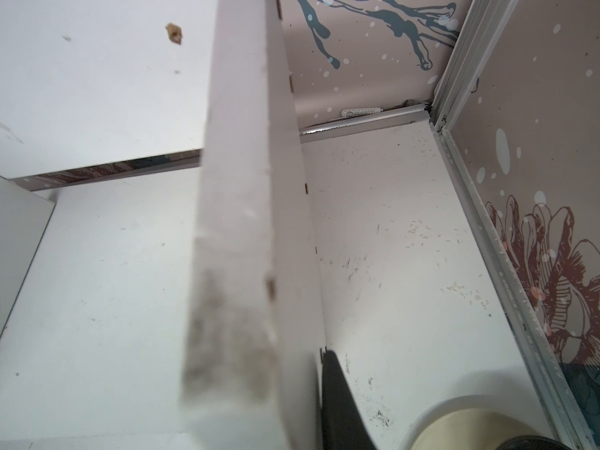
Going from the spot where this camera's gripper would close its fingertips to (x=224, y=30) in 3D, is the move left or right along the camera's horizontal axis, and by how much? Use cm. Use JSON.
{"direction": "left", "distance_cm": 2.0}

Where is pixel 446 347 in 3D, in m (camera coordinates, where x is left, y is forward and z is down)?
(-0.195, 0.341, 0.152)

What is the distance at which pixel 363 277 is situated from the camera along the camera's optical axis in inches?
15.33

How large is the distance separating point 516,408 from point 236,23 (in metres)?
0.449

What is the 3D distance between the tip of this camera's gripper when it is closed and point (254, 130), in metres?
0.080

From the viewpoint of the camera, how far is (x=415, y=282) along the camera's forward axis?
378 millimetres

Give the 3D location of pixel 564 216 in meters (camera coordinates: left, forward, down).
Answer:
(-0.328, 0.318, -0.009)

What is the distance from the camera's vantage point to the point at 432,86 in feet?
1.678

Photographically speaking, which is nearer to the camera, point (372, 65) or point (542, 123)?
point (542, 123)

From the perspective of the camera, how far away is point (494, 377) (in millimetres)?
323

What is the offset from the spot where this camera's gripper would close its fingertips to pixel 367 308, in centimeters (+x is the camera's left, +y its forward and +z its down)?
(-10.0, 27.5, 6.3)

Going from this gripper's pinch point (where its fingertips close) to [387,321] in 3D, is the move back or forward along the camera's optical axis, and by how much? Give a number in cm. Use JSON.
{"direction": "forward", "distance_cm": 26.5}

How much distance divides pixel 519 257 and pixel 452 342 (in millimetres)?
179

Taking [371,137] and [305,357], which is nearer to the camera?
[305,357]

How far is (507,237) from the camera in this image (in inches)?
16.35

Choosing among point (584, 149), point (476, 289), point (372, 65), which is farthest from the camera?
point (372, 65)

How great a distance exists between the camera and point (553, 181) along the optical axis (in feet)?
1.062

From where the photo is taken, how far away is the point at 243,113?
6.0 cm

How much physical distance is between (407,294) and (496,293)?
0.120 meters

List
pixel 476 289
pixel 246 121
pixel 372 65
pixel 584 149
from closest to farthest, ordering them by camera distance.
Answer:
pixel 246 121 < pixel 584 149 < pixel 476 289 < pixel 372 65

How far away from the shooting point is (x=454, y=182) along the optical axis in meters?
0.441

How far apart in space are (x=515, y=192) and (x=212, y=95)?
47.6 centimetres

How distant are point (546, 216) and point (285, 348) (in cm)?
44.3

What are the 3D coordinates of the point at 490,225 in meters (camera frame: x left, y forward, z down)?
(-0.330, 0.442, 0.001)

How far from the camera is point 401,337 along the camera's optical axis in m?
0.351
